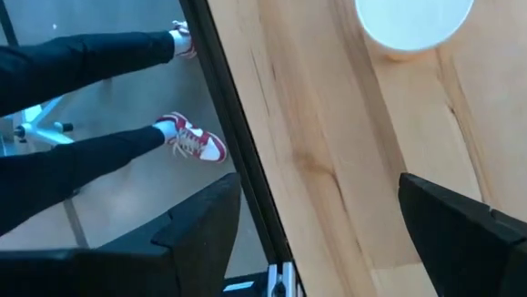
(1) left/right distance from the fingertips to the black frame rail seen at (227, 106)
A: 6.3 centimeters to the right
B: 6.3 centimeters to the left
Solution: B: 6.3 centimeters to the left
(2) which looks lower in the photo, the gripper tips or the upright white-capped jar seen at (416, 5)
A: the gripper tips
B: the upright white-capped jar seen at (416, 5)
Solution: A: the gripper tips
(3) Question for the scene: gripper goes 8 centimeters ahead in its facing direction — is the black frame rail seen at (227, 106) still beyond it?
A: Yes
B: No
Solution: A: Yes
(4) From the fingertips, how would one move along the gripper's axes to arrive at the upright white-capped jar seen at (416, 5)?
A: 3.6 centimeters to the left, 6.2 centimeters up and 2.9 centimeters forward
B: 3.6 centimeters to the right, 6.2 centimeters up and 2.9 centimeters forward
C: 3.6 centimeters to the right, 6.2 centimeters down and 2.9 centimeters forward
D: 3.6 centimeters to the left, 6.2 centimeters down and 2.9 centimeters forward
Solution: B: 3.6 centimeters to the right, 6.2 centimeters up and 2.9 centimeters forward
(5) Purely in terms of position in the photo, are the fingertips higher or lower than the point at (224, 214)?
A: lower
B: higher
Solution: B: higher
